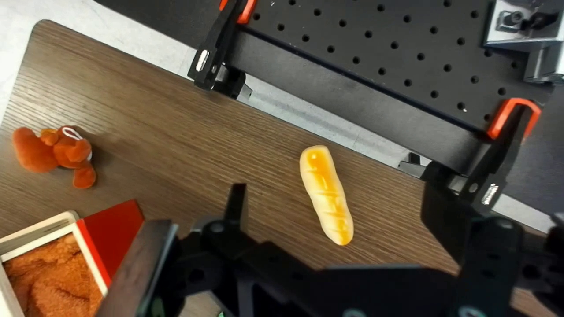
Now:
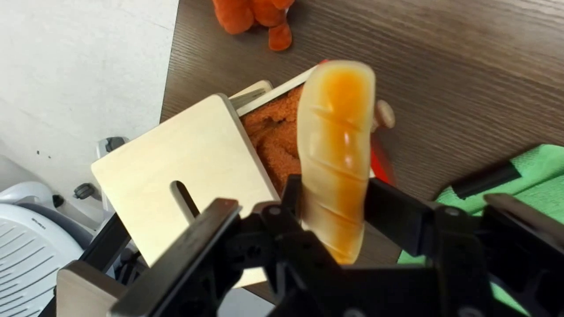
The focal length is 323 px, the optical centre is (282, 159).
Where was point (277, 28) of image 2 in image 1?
[81, 170]
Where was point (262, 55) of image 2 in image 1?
[71, 189]
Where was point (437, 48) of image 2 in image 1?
[208, 198]
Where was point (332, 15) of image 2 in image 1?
[130, 164]
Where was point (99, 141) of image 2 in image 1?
out of view
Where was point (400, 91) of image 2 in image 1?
[184, 228]
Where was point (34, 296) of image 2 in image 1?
out of view
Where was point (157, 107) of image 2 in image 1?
hidden
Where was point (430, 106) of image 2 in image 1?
hidden
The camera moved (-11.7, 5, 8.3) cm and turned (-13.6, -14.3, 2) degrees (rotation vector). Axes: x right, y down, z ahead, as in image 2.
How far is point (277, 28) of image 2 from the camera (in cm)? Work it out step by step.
Same point in image 1: (81, 170)
Lens distortion: small
Without the rotation = (81, 170) rotated by (13.6, 14.3, -2) degrees = (177, 100)
Disparity in x = 177 − 277 = -100 px
Pixels from centre = 177 − 282 = -105 px
Depth = (focal length × move right − pixels from centre × move ahead) / disparity = (323 × (-11.7) − (-105) × 8.3) / (-100) = (-3779.1 − (-871.5)) / (-100) = -2907.6 / (-100) = 29.1 cm
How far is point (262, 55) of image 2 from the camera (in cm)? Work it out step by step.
Same point in image 1: (71, 189)
Lens distortion: small
Without the rotation = (71, 189) rotated by (13.6, 14.3, -2) degrees = (171, 118)
Disparity in x = 171 − 262 = -91 px
Pixels from centre = 171 − 282 = -111 px
Depth = (focal length × move right − pixels from centre × move ahead) / disparity = (323 × (-11.7) − (-111) × 8.3) / (-91) = (-3779.1 − (-921.3)) / (-91) = -2857.8 / (-91) = 31.4 cm
